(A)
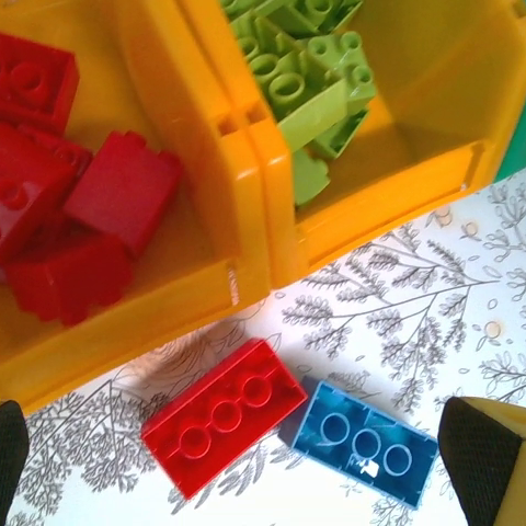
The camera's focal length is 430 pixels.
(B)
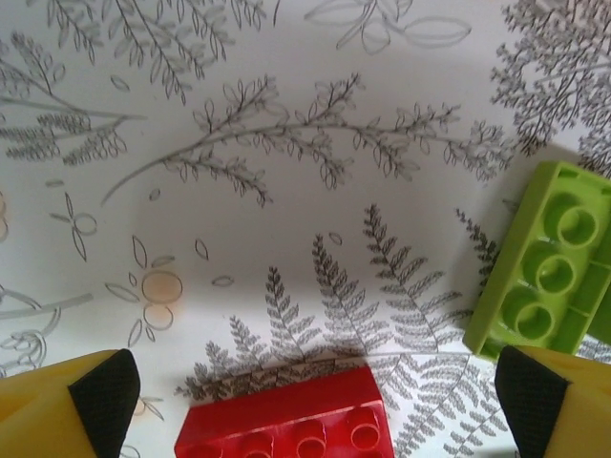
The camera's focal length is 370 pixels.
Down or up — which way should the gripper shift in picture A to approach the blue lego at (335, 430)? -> down
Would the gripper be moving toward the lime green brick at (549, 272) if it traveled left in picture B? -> no
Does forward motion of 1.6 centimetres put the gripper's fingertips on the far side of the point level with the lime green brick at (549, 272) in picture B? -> no
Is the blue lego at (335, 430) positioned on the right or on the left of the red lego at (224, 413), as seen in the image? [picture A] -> right
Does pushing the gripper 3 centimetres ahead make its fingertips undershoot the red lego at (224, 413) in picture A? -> yes
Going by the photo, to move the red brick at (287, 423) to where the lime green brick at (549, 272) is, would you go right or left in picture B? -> right
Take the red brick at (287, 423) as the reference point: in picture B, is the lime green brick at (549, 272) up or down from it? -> up
